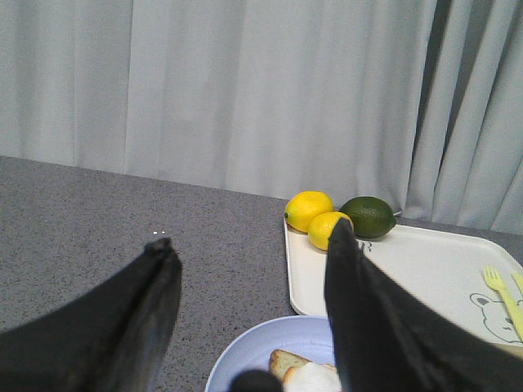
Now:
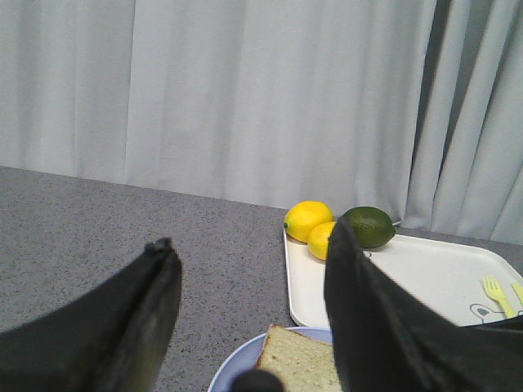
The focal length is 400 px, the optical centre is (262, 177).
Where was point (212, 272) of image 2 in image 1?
[212, 262]
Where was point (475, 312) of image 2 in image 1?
[474, 301]
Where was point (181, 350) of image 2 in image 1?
[182, 339]
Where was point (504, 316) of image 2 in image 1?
[504, 306]
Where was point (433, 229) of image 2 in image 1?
[434, 219]
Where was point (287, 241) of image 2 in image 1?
[287, 231]
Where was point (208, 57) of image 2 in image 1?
[208, 46]
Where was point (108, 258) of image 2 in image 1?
[108, 247]
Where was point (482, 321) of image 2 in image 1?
[482, 310]
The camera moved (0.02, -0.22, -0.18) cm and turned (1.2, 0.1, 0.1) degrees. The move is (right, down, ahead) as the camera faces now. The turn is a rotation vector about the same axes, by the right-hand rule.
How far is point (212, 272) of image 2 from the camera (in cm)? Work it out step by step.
Same point in image 1: (212, 262)
Lens distortion: small
Without the rotation = (212, 262) rotated by (-1.2, -0.1, -0.1) degrees = (211, 271)
Disparity in x = 211 - 212 = -1 px, too small to triangulate
Depth by eye ≈ 54.2 cm
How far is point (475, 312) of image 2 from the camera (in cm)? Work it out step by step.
Same point in image 1: (474, 301)
Lens distortion: small
Without the rotation = (474, 301) rotated by (-1.2, -0.1, -0.1) degrees = (475, 310)
Disparity in y = 310 - 312 = -2 px, too small to triangulate
Depth by eye ≈ 55.0 cm
